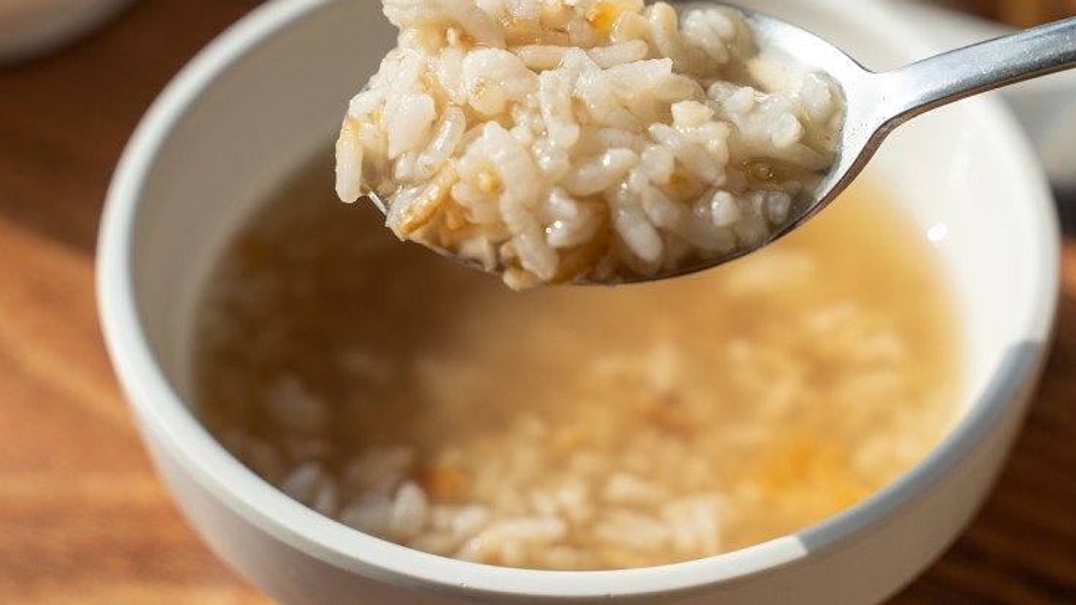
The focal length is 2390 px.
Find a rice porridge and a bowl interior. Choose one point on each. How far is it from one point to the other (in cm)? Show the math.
Rice porridge: at (573, 386), depth ≈ 30.1 cm
Bowl interior: at (345, 43), depth ≈ 30.7 cm
Offset across the image ≈ 5.2 cm
Depth offset = 30.7 - 30.1 = 0.6 cm
Total distance = √(offset across the image² + depth offset²) = √(5.2² + 0.6²) = 5.2 cm
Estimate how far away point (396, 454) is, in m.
0.290
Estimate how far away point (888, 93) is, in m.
0.262
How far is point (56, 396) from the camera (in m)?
0.313
